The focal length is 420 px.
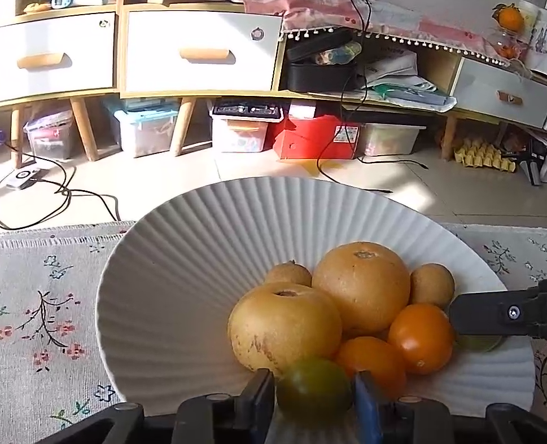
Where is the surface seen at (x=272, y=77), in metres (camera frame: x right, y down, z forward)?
(-0.008, -0.354, 0.989)

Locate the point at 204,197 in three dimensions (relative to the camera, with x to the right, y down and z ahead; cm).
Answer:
(-3.9, -1.5, 23.7)

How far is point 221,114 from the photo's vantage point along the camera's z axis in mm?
1027

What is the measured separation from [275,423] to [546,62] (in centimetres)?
158.4

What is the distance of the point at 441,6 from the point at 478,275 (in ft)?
4.354

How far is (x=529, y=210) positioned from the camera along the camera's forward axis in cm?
113.8

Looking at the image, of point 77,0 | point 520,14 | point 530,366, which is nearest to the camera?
point 530,366

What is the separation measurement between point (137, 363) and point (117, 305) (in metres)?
0.029

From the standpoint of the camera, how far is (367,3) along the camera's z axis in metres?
0.986

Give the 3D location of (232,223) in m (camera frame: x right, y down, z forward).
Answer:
(-0.023, 0.000, 0.236)

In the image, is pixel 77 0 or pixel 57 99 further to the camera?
pixel 57 99

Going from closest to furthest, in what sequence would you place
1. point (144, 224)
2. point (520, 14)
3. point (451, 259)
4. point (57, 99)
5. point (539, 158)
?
point (144, 224) < point (451, 259) < point (57, 99) < point (520, 14) < point (539, 158)

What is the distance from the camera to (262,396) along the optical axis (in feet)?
0.372

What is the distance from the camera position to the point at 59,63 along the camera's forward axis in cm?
81.7

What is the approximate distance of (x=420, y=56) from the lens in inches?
45.62

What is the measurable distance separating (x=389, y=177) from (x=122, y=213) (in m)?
0.697

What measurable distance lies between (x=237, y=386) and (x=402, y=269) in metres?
0.096

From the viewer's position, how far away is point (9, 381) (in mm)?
155

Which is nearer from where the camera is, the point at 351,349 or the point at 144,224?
the point at 351,349

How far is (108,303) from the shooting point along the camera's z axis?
6.29 inches

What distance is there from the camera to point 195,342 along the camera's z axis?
6.86 inches

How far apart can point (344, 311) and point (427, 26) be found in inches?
43.59
